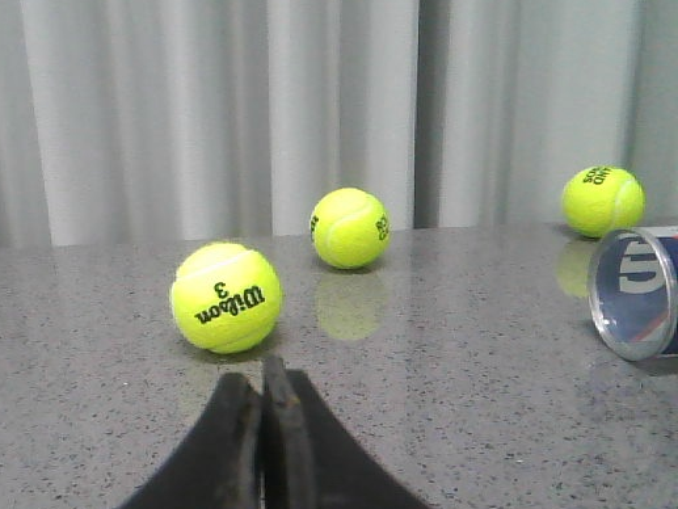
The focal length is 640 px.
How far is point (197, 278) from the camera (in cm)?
37.3
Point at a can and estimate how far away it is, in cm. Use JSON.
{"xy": [632, 284], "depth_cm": 38.9}
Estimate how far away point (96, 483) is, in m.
0.280
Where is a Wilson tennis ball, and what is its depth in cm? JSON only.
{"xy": [603, 198], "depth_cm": 57.2}
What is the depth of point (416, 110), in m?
0.663
